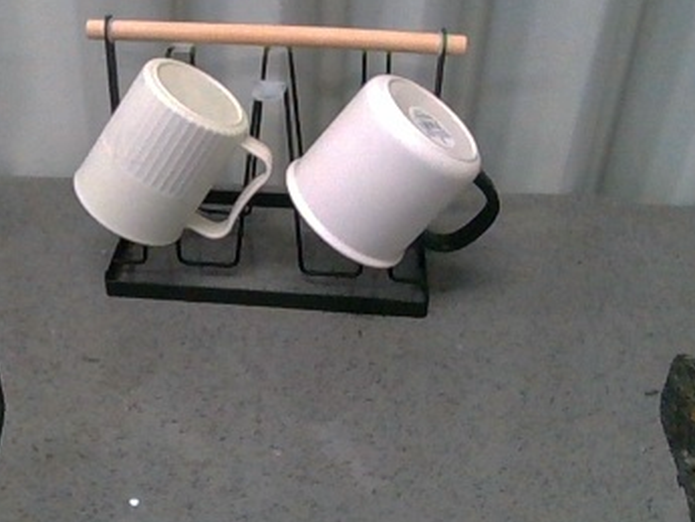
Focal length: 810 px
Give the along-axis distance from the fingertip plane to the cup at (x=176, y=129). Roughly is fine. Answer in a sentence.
Along where the gripper points, the separation between its tips and the cup at (x=176, y=129) is 0.36 m.
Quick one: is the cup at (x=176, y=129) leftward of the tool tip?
yes
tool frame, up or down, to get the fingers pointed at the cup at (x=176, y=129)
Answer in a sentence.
In the gripper's own frame, the vertical direction toward the cup at (x=176, y=129) is down.
